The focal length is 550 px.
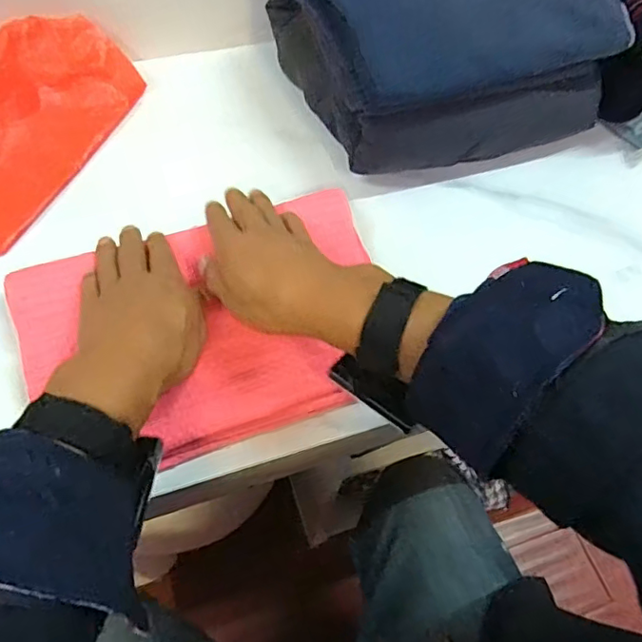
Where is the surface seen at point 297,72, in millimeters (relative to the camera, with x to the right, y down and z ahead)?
(-25, -268, 597)

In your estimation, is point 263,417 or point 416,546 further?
point 416,546

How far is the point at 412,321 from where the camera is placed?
329mm

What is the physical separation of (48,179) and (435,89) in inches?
14.99

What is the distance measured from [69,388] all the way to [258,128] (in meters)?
0.384

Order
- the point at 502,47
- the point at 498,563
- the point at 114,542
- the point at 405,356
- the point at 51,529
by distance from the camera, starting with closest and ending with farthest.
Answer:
the point at 51,529 < the point at 114,542 < the point at 405,356 < the point at 502,47 < the point at 498,563

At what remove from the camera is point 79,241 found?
1.718 feet

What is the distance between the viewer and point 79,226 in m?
0.529

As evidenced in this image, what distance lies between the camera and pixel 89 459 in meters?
0.285

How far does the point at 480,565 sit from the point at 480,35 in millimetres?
531

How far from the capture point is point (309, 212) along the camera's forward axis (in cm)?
49.3

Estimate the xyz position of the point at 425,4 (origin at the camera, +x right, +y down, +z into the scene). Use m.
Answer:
(0.096, -0.291, 0.509)

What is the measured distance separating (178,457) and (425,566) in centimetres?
33.1

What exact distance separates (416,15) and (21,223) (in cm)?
41.0

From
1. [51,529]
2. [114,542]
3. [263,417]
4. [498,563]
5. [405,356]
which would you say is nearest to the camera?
[51,529]

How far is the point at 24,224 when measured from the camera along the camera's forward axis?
514 mm

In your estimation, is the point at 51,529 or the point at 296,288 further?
the point at 296,288

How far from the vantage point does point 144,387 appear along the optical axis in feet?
1.077

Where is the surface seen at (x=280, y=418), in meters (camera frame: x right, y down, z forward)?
(-0.031, 0.074, 0.418)

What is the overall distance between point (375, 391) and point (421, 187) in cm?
27.4

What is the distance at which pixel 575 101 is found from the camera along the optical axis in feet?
1.833

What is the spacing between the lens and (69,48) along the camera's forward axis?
556 mm

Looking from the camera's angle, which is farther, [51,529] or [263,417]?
[263,417]
